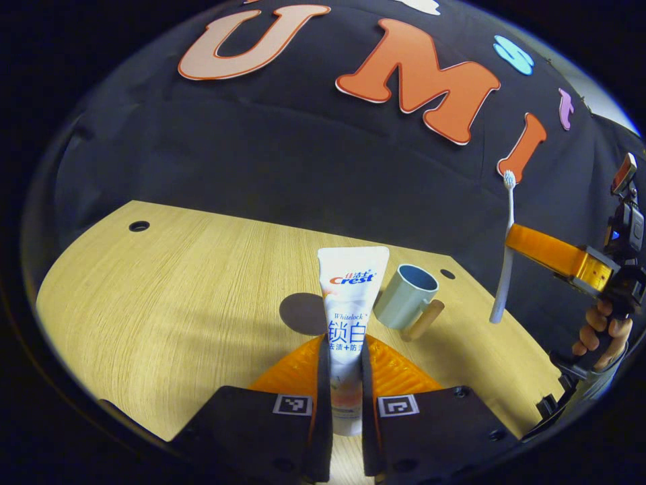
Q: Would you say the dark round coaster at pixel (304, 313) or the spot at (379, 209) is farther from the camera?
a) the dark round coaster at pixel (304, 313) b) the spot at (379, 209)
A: b
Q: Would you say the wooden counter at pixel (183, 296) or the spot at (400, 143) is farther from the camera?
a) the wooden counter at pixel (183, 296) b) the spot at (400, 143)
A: b
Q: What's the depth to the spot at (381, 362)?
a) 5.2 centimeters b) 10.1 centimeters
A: b
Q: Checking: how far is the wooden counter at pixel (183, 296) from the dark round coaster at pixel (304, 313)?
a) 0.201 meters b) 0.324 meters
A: a
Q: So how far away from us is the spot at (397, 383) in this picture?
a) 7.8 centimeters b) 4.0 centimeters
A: a
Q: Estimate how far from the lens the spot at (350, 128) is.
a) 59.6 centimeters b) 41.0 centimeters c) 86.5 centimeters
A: b
